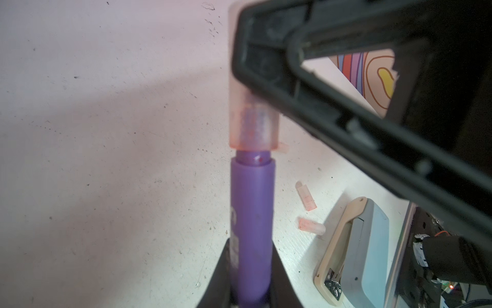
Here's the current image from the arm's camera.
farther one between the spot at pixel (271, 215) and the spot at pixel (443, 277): spot at pixel (443, 277)
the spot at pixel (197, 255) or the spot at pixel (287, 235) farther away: spot at pixel (287, 235)
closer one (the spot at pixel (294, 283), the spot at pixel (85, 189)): spot at pixel (85, 189)
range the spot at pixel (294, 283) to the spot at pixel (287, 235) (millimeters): 51
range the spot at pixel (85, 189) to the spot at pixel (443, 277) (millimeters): 514
